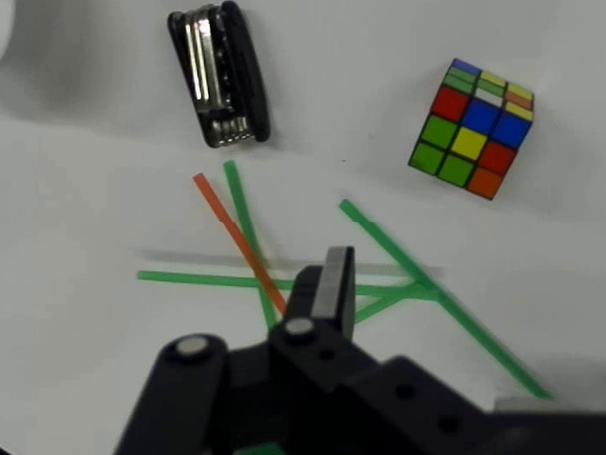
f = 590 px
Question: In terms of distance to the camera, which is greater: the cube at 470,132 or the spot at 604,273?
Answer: I think the spot at 604,273.

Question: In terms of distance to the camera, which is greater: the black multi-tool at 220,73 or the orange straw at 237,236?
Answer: I think the orange straw.

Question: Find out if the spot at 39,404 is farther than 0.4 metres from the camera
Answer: Yes.

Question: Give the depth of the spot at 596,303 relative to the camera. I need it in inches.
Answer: Depth: 15.5 inches.

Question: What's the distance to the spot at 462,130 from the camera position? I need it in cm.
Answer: Roughly 31.2 centimetres.

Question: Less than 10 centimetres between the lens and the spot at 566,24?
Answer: No.

